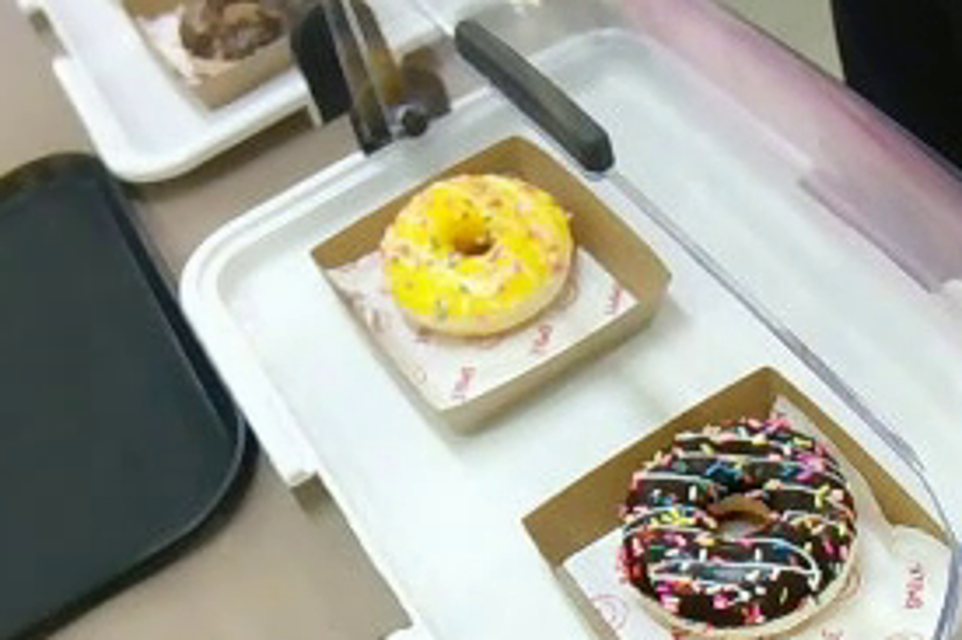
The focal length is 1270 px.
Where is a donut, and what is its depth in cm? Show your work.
Pixel: (743, 508)
Endpoints: (624, 526), (855, 526)
Apparent size = 855 - 624 = 231 px
Real size: about 9.0 cm
Distance = focal length * real size / apparent size = 1270 * 9.0 / 231 = 49.5 cm
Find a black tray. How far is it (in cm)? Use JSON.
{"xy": [5, 428], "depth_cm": 66.3}
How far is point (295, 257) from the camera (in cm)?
67.6
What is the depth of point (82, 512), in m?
0.614
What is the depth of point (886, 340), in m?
0.387
